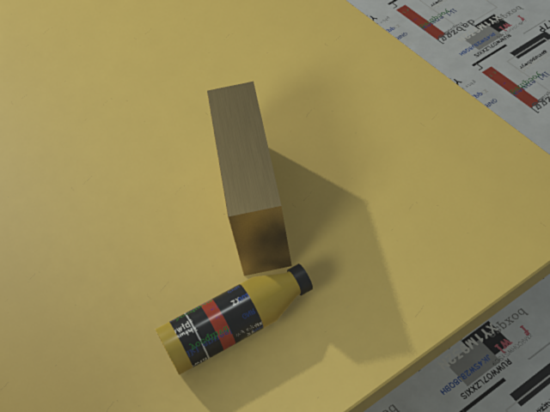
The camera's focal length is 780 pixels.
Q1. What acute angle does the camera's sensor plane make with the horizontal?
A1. 38°

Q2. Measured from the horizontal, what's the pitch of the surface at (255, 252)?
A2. 90°

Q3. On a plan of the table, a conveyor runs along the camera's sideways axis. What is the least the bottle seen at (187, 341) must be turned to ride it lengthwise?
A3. 29°

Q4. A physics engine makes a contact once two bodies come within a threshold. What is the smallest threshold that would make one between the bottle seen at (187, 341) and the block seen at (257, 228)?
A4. 0.7 inches

